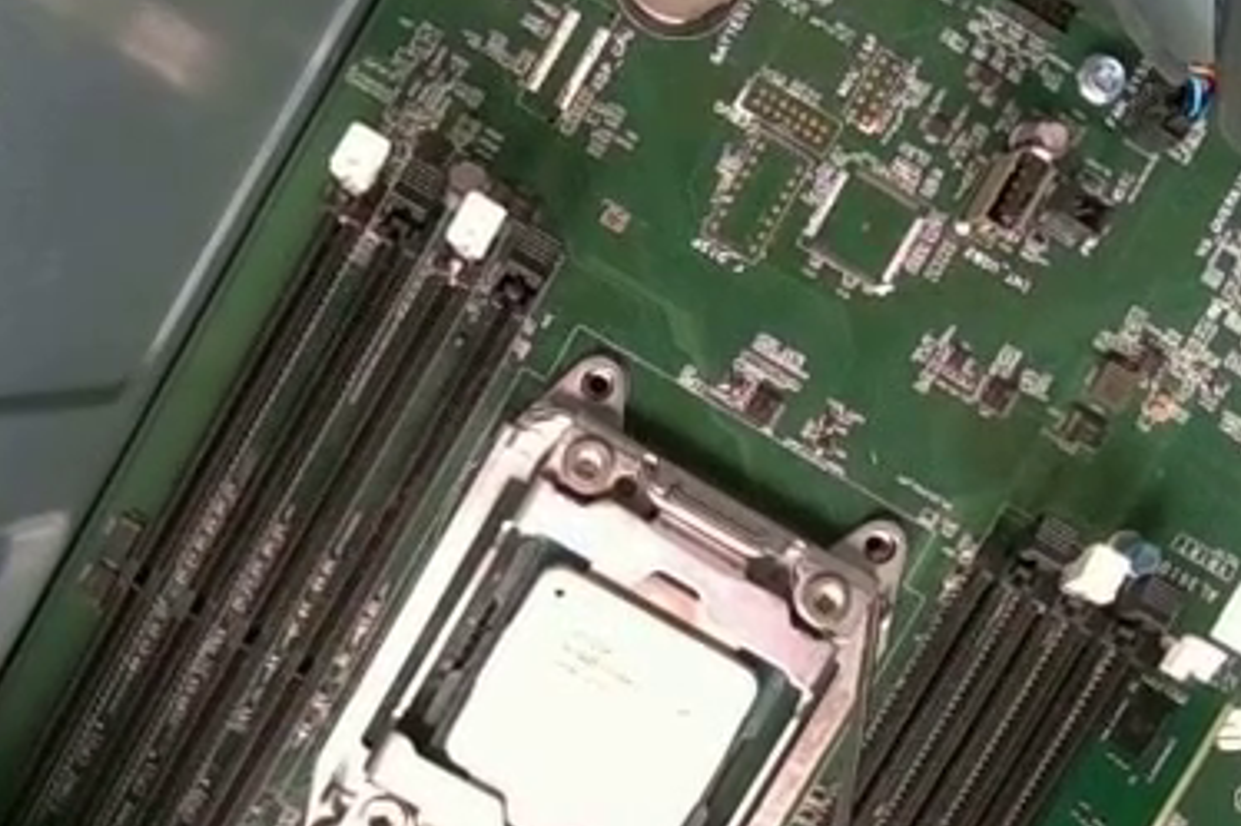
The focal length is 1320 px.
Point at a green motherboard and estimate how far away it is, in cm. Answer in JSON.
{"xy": [920, 267], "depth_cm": 22.4}
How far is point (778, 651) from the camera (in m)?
0.22
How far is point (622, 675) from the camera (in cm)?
21.8
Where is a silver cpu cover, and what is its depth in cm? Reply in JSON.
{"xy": [602, 698], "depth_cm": 21.8}
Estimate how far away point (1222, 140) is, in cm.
22.5
